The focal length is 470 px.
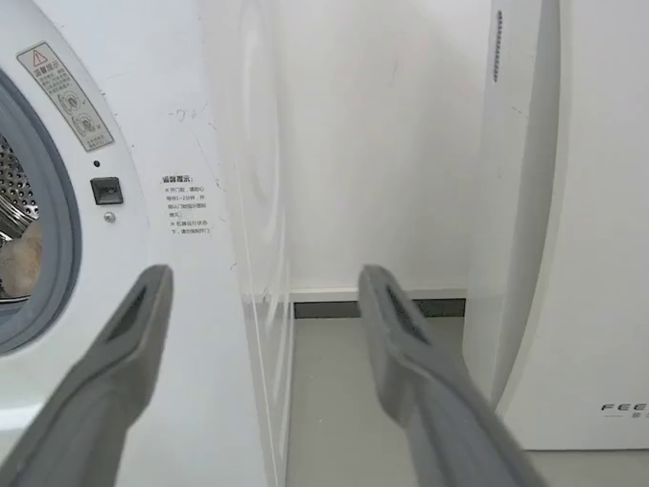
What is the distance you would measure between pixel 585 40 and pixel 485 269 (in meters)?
0.326

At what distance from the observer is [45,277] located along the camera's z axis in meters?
0.388

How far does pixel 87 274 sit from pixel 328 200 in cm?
55.9

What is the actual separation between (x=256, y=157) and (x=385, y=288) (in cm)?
42.4

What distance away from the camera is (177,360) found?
404 millimetres

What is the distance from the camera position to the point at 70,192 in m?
0.360

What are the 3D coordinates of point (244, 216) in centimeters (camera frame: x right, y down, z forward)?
(-7.0, -2.4, 40.9)

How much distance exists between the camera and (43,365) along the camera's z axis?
438 mm

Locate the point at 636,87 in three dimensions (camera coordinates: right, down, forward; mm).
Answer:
(280, -141, 465)

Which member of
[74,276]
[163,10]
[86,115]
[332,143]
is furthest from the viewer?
[332,143]

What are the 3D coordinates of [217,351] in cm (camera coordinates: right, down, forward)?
(-9.3, 9.4, 40.1)

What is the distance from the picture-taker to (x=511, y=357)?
2.149 feet

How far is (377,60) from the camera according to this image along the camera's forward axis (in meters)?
0.783

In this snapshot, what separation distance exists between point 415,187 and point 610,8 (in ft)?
1.502

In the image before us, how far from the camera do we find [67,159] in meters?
0.345

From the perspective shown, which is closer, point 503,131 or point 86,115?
point 86,115

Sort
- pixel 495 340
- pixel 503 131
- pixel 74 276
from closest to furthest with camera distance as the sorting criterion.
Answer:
pixel 74 276 → pixel 503 131 → pixel 495 340

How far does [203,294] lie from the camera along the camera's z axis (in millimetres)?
374

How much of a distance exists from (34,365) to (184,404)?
16.5 centimetres

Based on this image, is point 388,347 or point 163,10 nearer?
point 388,347

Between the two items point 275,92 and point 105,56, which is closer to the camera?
point 105,56

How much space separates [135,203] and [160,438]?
9.63 inches

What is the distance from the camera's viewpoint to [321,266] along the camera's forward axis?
3.147 feet
